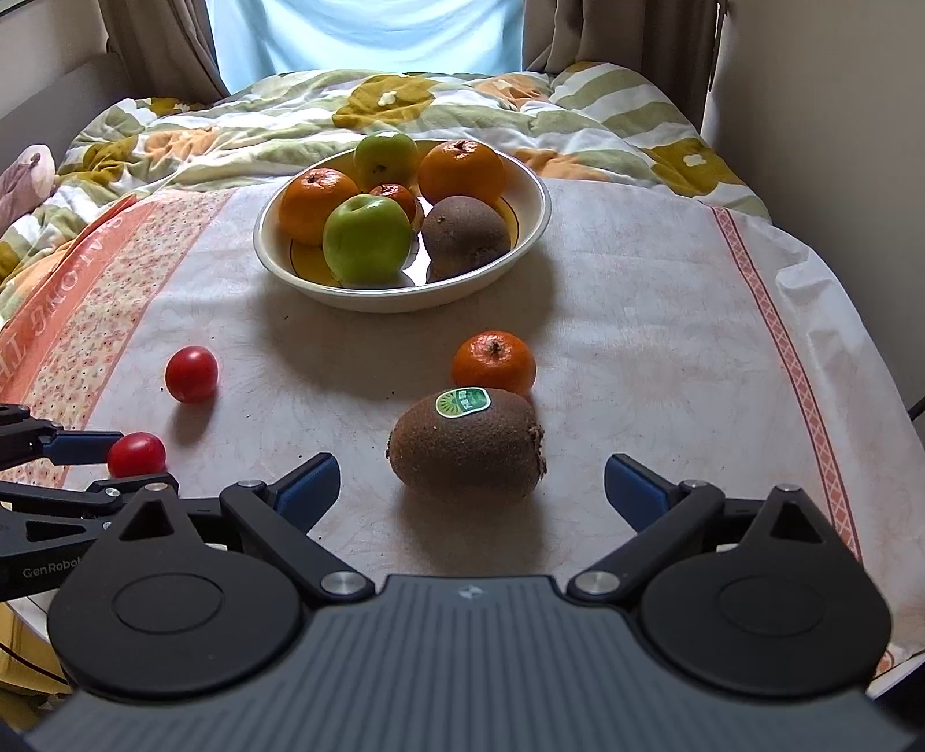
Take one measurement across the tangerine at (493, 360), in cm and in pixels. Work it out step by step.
Physical size ≈ 3.8 cm
Edge pixels: (454, 355), (535, 367)
Apparent size = √((535 - 454)² + (367 - 355)²) = 82 px
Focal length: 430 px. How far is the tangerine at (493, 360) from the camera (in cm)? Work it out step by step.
Depth = focal length × physical size / apparent size = 430 × 3.8 / 82 = 19.9 cm
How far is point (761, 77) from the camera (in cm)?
74.8
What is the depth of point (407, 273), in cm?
26.3
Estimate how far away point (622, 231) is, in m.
0.30
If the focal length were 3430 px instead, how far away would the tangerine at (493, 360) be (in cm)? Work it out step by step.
Depth = focal length × physical size / apparent size = 3430 × 3.8 / 82 = 159.0 cm
